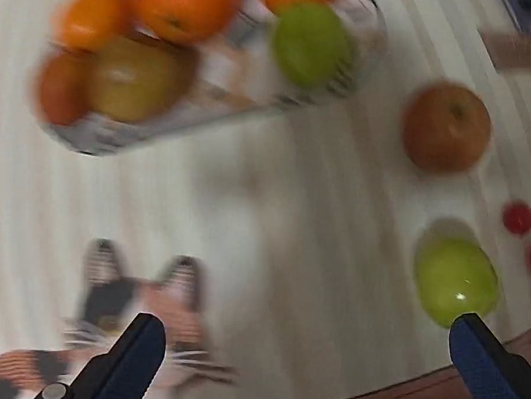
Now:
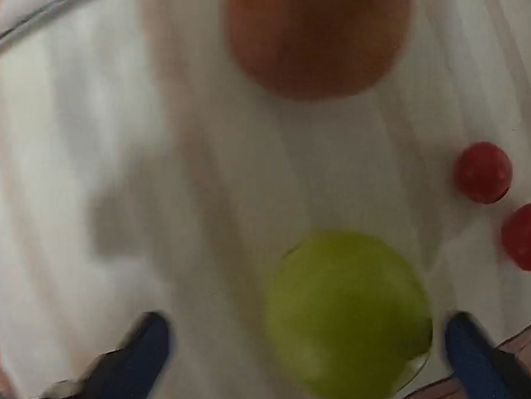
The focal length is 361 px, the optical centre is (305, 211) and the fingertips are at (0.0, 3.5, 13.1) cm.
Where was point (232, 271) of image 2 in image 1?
[392, 264]
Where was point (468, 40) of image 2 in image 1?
[511, 143]
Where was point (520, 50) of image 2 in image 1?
out of view
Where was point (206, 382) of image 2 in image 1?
[366, 334]
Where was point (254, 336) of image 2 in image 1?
[399, 304]
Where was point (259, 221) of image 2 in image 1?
[407, 235]
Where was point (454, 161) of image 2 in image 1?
[502, 211]
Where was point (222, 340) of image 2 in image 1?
[380, 306]
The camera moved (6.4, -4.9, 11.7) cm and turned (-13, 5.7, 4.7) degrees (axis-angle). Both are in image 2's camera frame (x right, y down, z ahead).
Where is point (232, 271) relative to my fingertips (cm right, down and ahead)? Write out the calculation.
Match in image 1: (392, 264)
Lens distortion: small
Without the rotation = (392, 264) rotated by (13, -5.7, -4.7) degrees = (355, 176)
Disparity in x = 355 - 232 = 123 px
Pixels from centre = 355 - 305 = 50 px
Depth = (focal length · move right - pixels from centre · move ahead) / disparity = (361 · 6.4 - 50 · 11.7) / 123 = (2310.4 - 585) / 123 = 1725.4 / 123 = 14.0 cm
Right of the camera = (x - centre x) · depth / focal length = (232 - 305) · 14.0 / 361 = -2.8 cm
Down from the camera = (y - centre y) · depth / focal length = (271 - 211) · 14.0 / 361 = 2.3 cm
Offset = (right, down, depth) - fingertips = (-2.8, 2.3, 14.0) - (0.0, 3.5, 13.1) = (-2.8, -1.2, 0.9) cm
Between the fingers? maybe
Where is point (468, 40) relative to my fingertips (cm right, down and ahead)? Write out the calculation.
Match in image 1: (511, 143)
Lens distortion: too large to triangulate
Depth ≈ 14.4 cm
Right of the camera ≈ 7.7 cm
Down from the camera ≈ -8.1 cm
Offset = (right, down, depth) - fingertips = (7.7, -8.1, 14.4) - (0.0, 3.5, 13.1) = (7.7, -11.6, 1.3) cm
Between the fingers? no
